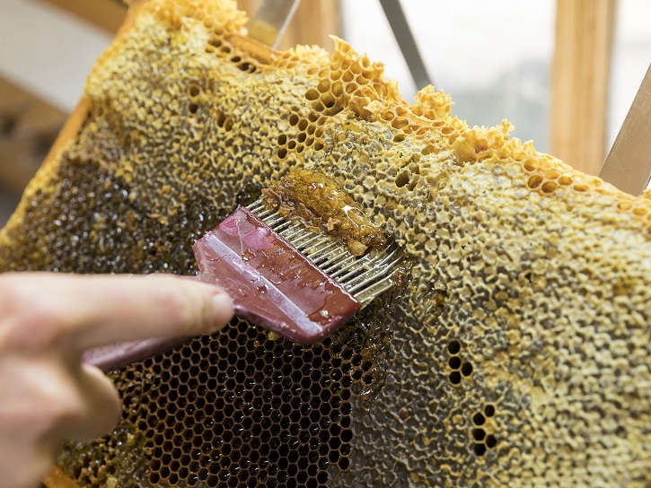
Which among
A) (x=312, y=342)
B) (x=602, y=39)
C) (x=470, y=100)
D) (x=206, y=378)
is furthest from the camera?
(x=470, y=100)

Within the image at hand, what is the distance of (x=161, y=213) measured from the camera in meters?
1.21

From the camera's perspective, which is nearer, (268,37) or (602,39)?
(268,37)

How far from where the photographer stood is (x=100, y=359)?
2.48 feet

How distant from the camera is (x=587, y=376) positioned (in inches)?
32.1

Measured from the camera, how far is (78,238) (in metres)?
1.28

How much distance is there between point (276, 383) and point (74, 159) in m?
0.66

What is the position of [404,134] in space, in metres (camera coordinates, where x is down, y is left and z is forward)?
(-0.18, -0.13, 1.03)

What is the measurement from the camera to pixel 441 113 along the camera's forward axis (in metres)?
1.06

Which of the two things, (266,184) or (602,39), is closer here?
(266,184)

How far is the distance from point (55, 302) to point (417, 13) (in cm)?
281

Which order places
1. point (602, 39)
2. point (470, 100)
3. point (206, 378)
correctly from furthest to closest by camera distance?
1. point (470, 100)
2. point (602, 39)
3. point (206, 378)

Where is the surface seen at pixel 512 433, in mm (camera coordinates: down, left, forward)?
(255, -250, 855)

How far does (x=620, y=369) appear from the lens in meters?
0.80

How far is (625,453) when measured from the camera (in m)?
0.78

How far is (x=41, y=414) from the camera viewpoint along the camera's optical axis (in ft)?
1.92

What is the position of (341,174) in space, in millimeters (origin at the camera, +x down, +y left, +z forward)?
(-114, -27, 1047)

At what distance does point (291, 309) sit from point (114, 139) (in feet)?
2.11

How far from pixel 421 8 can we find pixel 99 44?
59.5 inches

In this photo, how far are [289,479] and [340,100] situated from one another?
626 millimetres

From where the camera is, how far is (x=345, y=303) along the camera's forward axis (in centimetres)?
89

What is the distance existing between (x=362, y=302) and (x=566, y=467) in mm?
339

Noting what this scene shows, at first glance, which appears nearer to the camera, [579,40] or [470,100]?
[579,40]
